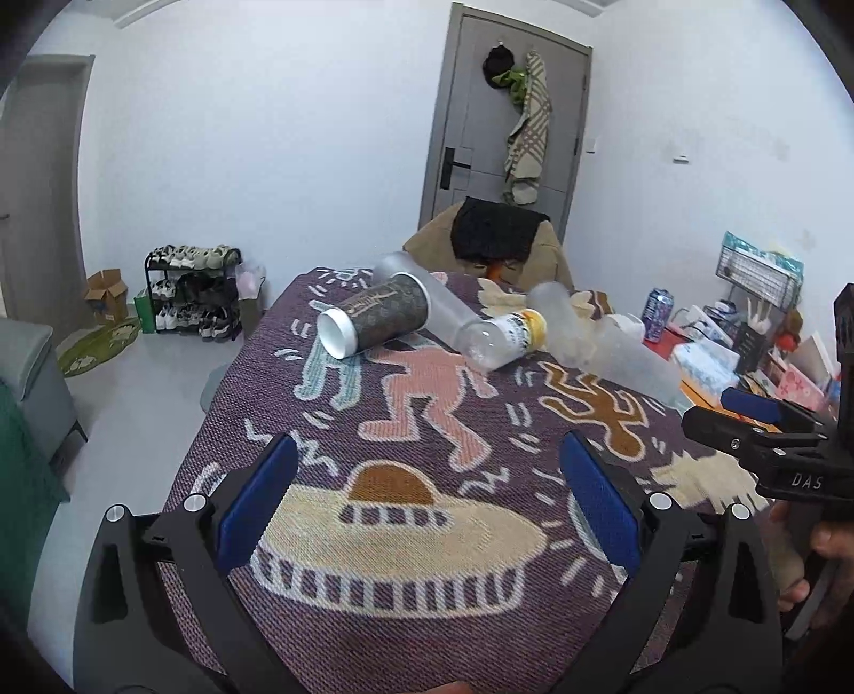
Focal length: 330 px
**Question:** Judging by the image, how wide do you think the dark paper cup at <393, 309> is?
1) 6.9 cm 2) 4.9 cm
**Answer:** 1)

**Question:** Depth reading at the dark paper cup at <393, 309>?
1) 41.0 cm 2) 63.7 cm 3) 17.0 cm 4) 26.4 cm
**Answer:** 1)

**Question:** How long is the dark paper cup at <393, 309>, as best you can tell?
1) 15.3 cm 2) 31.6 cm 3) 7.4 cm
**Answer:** 1)

